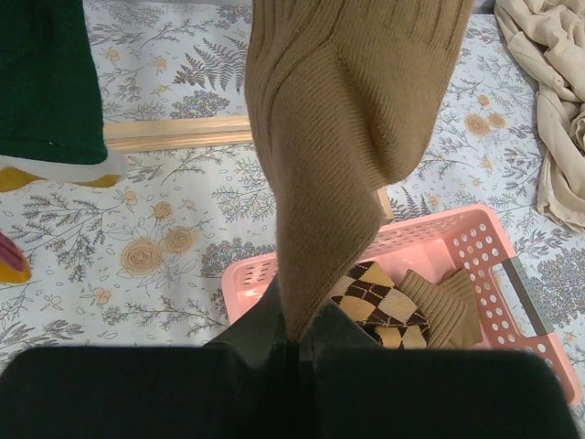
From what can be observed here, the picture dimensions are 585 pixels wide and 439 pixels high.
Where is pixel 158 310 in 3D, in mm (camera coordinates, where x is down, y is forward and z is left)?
(90, 390, 132)

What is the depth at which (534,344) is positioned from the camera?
15.03 inches

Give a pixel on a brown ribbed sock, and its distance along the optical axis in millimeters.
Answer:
(335, 119), 92 millimeters

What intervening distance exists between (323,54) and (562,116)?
0.652 metres

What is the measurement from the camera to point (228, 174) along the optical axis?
465mm

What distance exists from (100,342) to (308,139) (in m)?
0.359

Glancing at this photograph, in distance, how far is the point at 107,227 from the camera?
1.353ft

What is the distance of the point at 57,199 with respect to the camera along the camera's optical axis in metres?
0.414

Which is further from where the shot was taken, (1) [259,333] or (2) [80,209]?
(2) [80,209]

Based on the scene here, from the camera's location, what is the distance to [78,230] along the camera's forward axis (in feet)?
1.331

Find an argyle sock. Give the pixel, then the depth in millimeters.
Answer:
(381, 297), 382 millimeters

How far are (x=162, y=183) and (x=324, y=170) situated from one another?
0.387m

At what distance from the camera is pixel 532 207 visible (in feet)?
1.761

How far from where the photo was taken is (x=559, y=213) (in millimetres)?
523

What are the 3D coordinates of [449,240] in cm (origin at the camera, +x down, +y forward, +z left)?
(2.6, 47.0, -19.0)

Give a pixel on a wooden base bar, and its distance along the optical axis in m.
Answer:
[171,133], 0.432 m

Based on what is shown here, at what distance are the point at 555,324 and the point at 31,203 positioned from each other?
0.613 metres

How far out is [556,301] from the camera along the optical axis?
484mm

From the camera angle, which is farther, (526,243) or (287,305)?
(526,243)

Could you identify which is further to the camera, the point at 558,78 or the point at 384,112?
the point at 558,78
